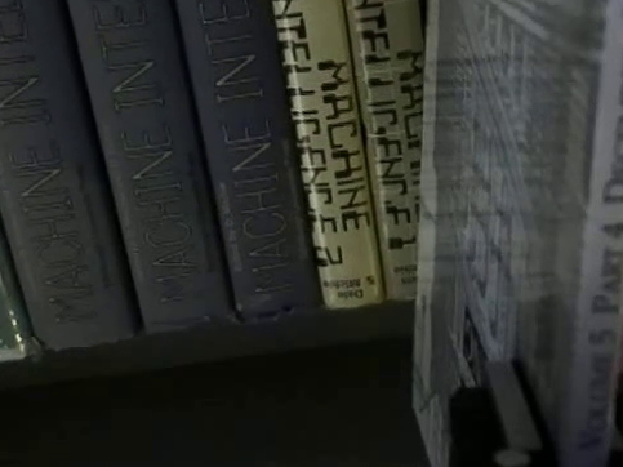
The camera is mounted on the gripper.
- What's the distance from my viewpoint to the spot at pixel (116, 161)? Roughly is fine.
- 36 cm
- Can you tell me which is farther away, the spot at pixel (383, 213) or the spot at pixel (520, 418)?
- the spot at pixel (383, 213)
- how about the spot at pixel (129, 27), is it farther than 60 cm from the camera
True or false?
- false
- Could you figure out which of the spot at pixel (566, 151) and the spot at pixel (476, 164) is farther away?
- the spot at pixel (476, 164)
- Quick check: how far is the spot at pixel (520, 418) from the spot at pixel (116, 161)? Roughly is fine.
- 26 cm
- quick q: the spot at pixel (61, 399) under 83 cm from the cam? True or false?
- true
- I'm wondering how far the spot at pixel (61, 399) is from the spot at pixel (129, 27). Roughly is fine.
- 28 cm
